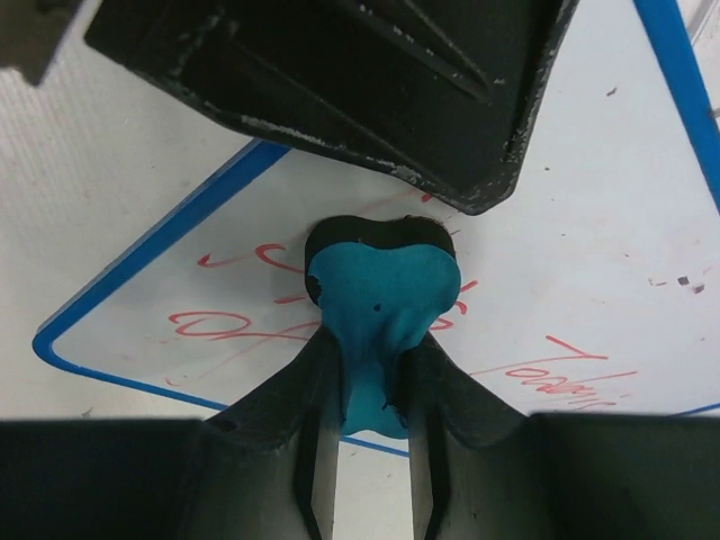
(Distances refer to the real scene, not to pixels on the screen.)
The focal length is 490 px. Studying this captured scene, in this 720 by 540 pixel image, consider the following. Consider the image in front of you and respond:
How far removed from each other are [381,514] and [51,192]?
0.287m

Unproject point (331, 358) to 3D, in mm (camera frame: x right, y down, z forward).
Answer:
(-6, 20, 114)

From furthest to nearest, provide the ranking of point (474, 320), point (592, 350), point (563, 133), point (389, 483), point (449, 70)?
point (389, 483), point (592, 350), point (474, 320), point (563, 133), point (449, 70)

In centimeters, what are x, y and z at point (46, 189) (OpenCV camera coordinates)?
(-12.8, -3.3, 20.5)

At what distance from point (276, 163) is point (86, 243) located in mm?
150

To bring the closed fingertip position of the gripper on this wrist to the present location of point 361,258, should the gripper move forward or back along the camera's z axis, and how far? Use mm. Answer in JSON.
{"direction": "back", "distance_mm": 34}

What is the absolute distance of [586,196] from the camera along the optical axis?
0.383 ft

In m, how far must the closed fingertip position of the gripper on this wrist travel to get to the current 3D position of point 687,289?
0.105

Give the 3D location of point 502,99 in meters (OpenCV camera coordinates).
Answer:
(0.025, -0.030, 0.084)

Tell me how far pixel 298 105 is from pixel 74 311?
11.7 cm

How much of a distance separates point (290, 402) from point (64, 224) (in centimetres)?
17.5

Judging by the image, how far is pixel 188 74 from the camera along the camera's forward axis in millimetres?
63

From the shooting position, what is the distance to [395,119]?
8.5 cm

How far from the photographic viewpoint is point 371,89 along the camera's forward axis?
0.261ft

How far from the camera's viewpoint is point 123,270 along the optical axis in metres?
0.138

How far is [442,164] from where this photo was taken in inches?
3.81

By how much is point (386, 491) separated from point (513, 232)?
0.266 meters

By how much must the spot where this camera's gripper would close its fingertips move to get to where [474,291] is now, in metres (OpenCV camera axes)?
(0.031, -0.011, 0.001)

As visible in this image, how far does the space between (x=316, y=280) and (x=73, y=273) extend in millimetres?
153

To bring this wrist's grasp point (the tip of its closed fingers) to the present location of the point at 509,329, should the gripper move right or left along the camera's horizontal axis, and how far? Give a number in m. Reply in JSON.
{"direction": "right", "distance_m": 0.049}

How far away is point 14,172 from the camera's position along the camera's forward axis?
0.654 feet

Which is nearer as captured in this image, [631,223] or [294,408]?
[294,408]

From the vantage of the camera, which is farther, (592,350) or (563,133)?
(592,350)

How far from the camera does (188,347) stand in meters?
0.174

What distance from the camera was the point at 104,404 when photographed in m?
0.247

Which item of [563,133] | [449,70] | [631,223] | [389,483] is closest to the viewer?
[449,70]

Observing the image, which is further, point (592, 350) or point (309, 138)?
point (592, 350)
